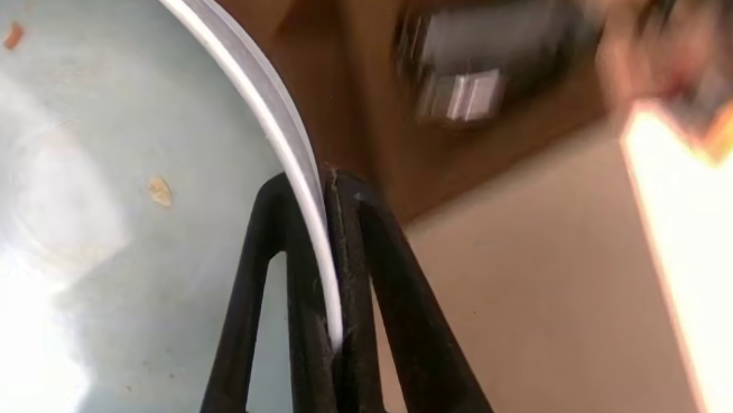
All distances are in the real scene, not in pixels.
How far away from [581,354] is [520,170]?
7.4cm

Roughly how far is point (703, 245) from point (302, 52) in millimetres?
352

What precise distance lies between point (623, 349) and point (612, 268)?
0.03m

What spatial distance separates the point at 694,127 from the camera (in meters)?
0.28

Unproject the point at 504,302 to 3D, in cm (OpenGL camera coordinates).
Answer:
(5.6, -4.0, -31.1)

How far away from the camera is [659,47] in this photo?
0.947 feet

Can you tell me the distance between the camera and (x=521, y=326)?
0.30 metres

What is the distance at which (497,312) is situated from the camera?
0.32m

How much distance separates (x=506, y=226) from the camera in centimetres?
30.6

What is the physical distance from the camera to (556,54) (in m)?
0.27

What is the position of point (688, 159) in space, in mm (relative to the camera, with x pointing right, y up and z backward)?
(112, 16, -273)

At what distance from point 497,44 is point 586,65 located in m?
0.04

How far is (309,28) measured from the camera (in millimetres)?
516

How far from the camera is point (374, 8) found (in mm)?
454

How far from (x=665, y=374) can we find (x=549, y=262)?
58mm

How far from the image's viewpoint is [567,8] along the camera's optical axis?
0.28 m

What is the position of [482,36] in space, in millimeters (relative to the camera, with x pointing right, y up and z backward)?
(38, 57, -254)
